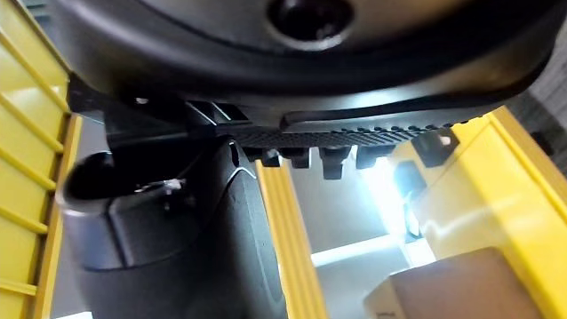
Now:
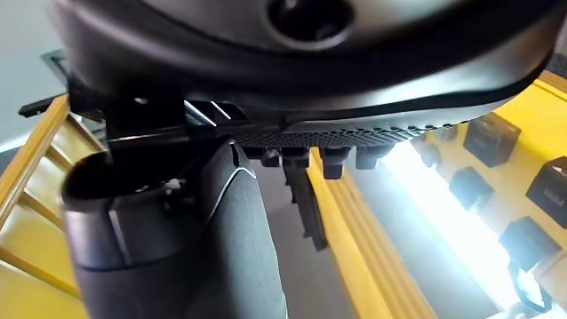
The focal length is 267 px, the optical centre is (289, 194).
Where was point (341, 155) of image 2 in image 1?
on the gripper
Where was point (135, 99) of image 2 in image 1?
on the gripper
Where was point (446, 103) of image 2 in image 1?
on the gripper
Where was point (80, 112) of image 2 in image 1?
on the gripper
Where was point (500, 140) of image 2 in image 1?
hidden
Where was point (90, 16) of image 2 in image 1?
on the gripper
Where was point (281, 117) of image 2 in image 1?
on the gripper
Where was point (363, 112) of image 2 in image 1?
on the gripper
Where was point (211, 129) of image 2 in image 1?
on the gripper
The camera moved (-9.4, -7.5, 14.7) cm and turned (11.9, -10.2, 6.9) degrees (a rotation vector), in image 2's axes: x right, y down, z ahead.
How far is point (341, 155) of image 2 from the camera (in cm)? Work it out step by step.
Match in image 1: it moves with the camera, so can't triangulate
Estimated depth ≈ 11.4 cm
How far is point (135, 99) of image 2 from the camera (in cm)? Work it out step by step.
Match in image 1: it moves with the camera, so can't triangulate
Estimated depth ≈ 5.9 cm
